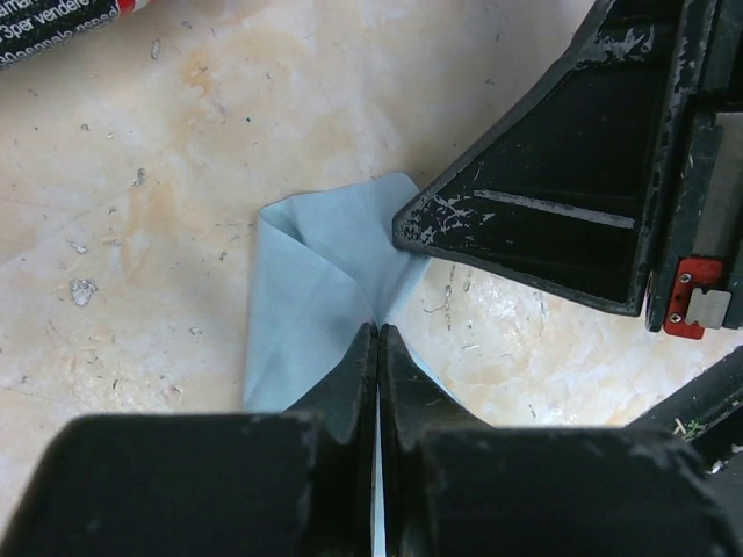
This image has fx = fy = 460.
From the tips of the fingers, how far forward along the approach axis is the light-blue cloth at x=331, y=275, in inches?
Around 1.0 in forward.
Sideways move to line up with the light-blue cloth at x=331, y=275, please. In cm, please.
Just about 1.8 cm left.
